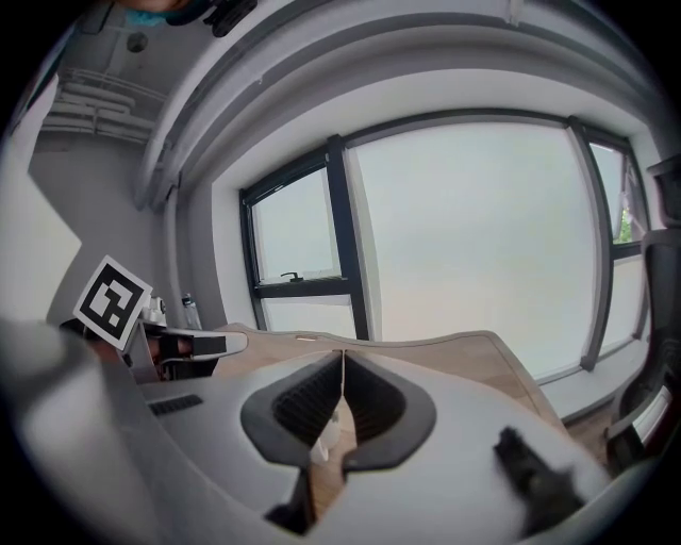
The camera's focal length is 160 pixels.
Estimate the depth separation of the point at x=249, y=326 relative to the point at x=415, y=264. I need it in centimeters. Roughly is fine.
35 cm

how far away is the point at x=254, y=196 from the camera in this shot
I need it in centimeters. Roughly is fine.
114 cm

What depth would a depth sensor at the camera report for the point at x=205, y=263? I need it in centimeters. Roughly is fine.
105 cm

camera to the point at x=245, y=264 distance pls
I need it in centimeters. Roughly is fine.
120 cm

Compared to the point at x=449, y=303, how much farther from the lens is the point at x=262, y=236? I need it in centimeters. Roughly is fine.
46 cm

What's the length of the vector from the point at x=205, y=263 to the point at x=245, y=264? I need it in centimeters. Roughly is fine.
32 cm

